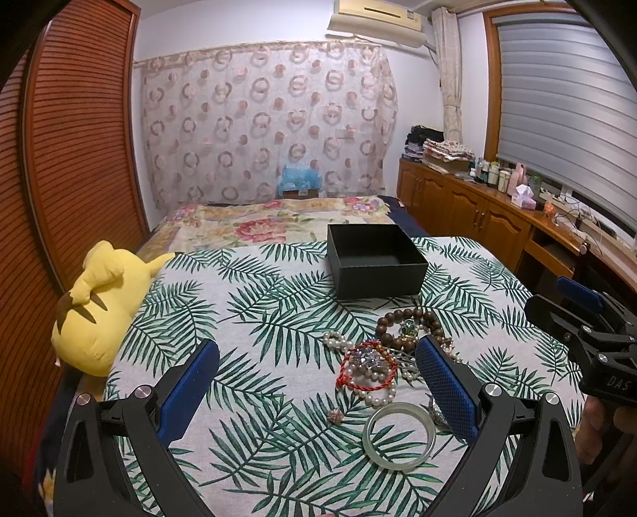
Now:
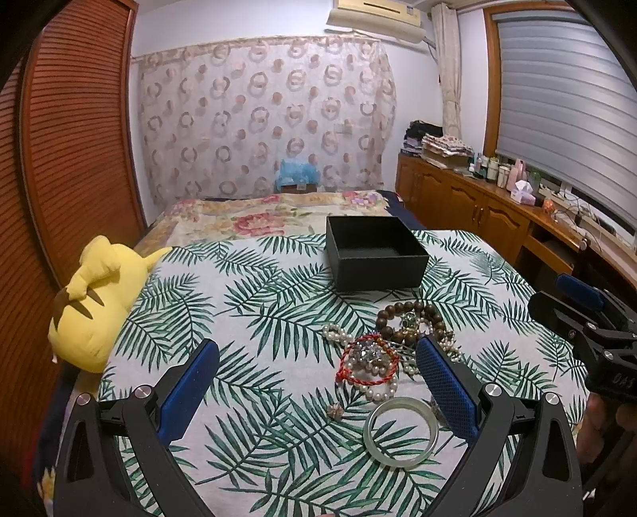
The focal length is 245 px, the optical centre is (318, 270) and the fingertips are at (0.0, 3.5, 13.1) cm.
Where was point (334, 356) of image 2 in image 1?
[335, 362]
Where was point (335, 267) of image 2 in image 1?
[336, 274]
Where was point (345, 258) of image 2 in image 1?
[346, 266]
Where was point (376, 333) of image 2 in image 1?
[375, 339]
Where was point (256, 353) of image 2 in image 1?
[259, 359]
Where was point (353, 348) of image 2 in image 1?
[353, 355]
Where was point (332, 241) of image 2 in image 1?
[333, 249]
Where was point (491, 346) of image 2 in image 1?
[489, 352]
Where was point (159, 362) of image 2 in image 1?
[164, 367]
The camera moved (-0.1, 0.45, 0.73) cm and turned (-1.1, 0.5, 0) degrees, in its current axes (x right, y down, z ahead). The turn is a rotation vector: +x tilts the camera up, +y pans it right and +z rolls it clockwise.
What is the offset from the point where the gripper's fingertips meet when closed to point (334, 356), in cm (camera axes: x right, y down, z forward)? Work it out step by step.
Match in image 1: (335, 362)
Lens distortion: small
With the camera's turn undone = (335, 362) rotated by (1.1, -0.5, 0) degrees = (333, 357)
Disparity in x = 333 - 334 = -1 px, too small to triangulate
Depth ≈ 25.1 cm
Right of the camera ≈ 1.8 cm
Down from the camera ≈ 9.1 cm
From the fingertips = (right, down, depth) - fingertips = (1.8, 9.1, 25.1) - (0.0, 3.5, 13.1) = (1.8, 5.6, 12.0) cm
Between the fingers? no
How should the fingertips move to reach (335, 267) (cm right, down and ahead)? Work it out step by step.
Match in image 1: (336, 274)
Lens distortion: small
With the camera's turn undone = (336, 274) rotated by (1.1, -0.5, 0) degrees = (334, 269)
Disparity in y = 269 - 267 = 2 px, too small to triangulate
Depth ≈ 33.0 cm
Right of the camera = (x - centre x) * depth / focal length = (335 - 318) * 33.0 / 245 = 2.3 cm
Down from the camera = (y - centre y) * depth / focal length = (267 - 270) * 33.0 / 245 = -0.4 cm
From the fingertips = (right, down, depth) - fingertips = (2.3, -0.4, 33.0) - (0.0, 3.5, 13.1) = (2.3, -3.9, 19.9) cm
Between the fingers? no
